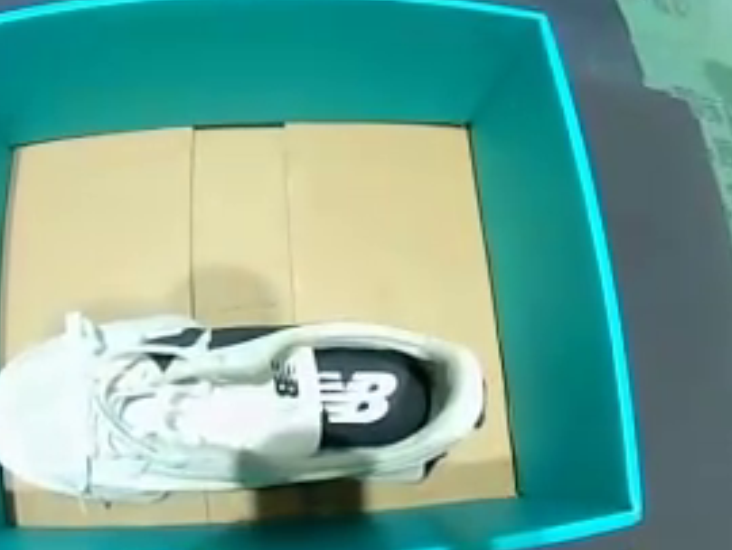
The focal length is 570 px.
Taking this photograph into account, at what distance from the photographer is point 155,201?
382mm

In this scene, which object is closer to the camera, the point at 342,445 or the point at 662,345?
the point at 342,445

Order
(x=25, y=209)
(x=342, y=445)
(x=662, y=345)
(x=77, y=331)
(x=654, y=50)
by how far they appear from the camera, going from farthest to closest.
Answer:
(x=654, y=50) > (x=662, y=345) > (x=25, y=209) > (x=342, y=445) > (x=77, y=331)

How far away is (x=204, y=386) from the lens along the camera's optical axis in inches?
10.72

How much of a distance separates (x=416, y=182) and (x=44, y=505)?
343 millimetres

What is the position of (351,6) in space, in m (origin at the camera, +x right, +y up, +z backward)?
(-0.011, 0.157, -0.309)

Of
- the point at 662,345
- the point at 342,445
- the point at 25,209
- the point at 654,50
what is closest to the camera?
the point at 342,445

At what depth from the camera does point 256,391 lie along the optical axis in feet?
0.91

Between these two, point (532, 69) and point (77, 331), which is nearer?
point (77, 331)

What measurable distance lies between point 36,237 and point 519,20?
0.35 metres

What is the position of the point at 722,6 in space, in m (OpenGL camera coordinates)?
(1.402, 1.168, -1.843)

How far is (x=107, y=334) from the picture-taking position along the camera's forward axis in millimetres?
297

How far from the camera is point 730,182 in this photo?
1.53 m

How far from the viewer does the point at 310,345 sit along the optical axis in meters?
0.29

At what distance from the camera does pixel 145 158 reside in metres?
0.39

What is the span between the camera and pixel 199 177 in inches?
15.50

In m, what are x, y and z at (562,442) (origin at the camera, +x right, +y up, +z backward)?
(0.115, -0.097, -0.313)

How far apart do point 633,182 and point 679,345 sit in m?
0.15

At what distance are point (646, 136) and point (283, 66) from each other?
355mm

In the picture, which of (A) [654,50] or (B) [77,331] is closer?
(B) [77,331]

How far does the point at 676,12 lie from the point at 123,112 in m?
2.07

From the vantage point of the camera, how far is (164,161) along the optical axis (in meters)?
0.39

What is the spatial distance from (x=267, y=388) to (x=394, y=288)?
0.14 meters
